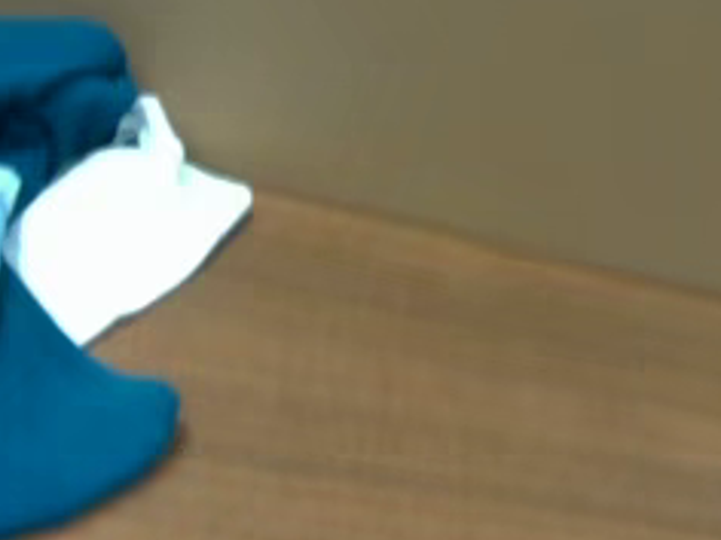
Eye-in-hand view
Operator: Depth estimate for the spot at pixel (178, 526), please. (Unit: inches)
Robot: Roughly 15.8 inches.
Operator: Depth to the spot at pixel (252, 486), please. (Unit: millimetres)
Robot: Maybe 427 millimetres.
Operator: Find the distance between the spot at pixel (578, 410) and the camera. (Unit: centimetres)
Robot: It's 52.7 centimetres away.
